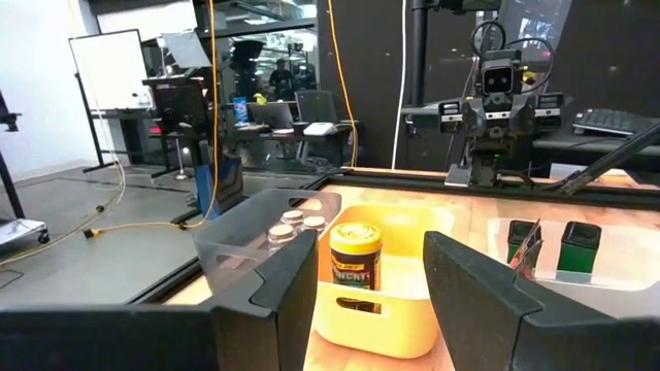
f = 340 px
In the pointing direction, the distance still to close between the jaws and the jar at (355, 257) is 6.5 in.
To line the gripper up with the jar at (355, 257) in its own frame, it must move 4.1 in down.
